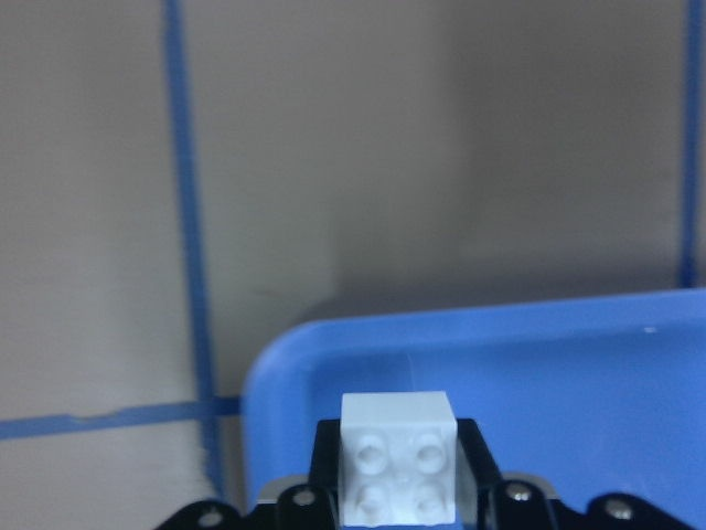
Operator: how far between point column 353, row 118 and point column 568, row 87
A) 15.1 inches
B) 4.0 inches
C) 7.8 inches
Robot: B
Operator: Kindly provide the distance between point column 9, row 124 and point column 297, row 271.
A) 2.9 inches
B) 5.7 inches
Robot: B
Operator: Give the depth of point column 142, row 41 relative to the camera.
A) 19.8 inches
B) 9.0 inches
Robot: B
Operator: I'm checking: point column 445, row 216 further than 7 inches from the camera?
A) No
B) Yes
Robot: B
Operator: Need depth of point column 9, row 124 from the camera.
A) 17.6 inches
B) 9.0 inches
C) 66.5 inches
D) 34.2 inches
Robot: B
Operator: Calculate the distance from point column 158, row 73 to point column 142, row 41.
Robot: 0.6 inches
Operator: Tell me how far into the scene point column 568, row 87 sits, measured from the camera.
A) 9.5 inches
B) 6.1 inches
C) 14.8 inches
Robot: A
